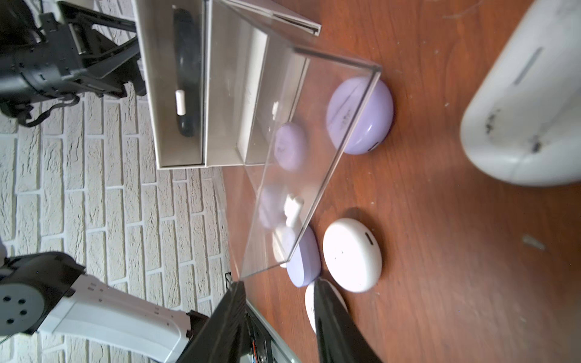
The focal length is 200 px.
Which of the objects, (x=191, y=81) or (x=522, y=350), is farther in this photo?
(x=191, y=81)

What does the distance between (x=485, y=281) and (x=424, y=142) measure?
0.064m

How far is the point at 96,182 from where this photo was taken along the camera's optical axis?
604 mm

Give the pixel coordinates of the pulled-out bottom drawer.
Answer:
(317,94)

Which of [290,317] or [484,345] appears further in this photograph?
[290,317]

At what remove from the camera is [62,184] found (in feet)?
1.878

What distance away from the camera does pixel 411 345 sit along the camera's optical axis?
4.74 inches

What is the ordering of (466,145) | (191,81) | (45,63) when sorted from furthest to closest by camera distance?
(45,63) > (191,81) > (466,145)

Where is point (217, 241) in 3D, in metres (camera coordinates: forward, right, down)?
(0.715, -0.221, 0.209)

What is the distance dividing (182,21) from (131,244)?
0.658m

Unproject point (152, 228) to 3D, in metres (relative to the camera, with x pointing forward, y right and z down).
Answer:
(0.643, -0.404, 0.148)

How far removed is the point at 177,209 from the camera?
0.681 meters

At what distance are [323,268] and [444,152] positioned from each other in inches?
5.39

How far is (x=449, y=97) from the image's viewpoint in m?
0.097

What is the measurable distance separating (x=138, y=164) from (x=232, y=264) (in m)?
0.424

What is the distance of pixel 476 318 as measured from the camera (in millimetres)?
92

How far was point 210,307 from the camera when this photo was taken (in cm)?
67.4

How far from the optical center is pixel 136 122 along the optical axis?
2.196ft
